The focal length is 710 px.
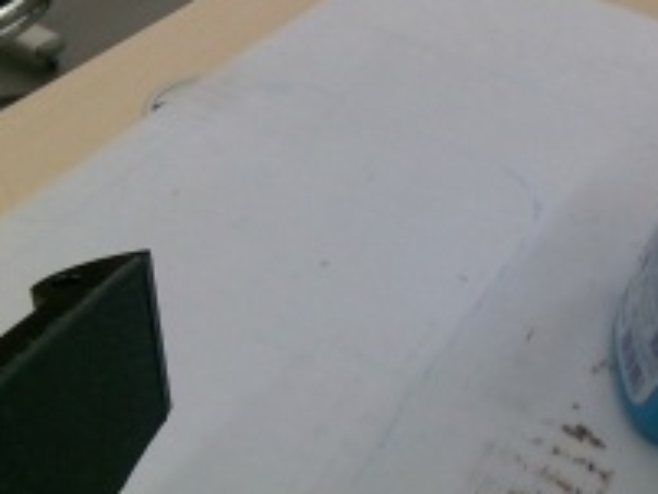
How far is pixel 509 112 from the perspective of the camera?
38.6cm

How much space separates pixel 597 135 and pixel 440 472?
0.710 feet

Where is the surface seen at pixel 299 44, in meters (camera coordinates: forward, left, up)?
(0.437, 0.016, 0.122)

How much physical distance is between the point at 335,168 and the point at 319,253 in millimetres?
58

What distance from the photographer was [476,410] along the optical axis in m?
0.261

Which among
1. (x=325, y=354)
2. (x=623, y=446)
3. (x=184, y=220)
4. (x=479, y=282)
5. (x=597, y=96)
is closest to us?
(x=623, y=446)

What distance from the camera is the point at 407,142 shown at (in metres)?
0.372

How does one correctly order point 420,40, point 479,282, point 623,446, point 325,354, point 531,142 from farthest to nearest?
point 420,40, point 531,142, point 479,282, point 325,354, point 623,446

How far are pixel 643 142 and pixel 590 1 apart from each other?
0.502 ft

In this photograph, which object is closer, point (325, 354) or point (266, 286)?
point (325, 354)

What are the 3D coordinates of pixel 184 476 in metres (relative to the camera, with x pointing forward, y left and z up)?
(0.249, 0.048, -0.078)

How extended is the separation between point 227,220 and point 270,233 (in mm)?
21

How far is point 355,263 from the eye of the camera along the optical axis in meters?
0.314

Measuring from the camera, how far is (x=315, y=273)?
12.24 inches

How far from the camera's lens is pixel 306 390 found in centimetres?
27.1

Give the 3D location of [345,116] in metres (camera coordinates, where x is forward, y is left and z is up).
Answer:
(0.387, -0.010, 0.070)

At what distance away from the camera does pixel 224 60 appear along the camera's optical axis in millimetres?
455

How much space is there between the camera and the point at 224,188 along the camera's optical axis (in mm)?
350

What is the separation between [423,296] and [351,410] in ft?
0.205

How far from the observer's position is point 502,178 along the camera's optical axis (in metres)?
0.350

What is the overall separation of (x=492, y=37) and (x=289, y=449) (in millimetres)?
301

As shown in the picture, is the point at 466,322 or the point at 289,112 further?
the point at 289,112

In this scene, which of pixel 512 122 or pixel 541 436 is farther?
pixel 512 122
